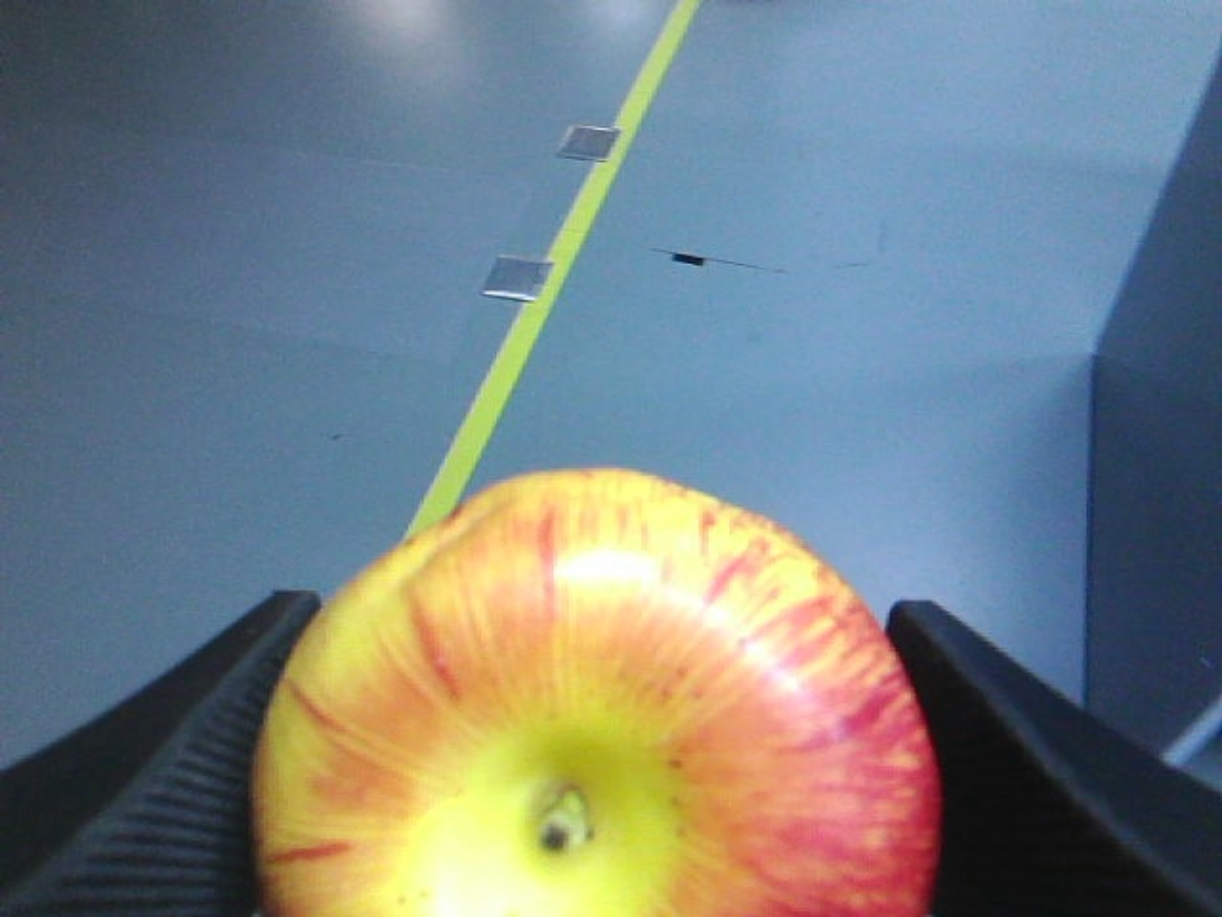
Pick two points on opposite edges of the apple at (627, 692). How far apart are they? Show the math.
Real size ≈ 6.8 cm
Edges: (273, 692), (911, 692)
Apparent size = 911 - 273 = 638 px
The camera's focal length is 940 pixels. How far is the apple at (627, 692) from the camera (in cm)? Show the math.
Distance = focal length × real size / apparent size = 940 × 6.8 / 638 = 10.0 cm
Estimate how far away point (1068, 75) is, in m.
2.039
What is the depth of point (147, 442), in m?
1.682
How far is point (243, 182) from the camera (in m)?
2.134
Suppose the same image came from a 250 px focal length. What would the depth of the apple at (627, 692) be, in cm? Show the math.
Distance = focal length × real size / apparent size = 250 × 6.8 / 638 = 2.7 cm
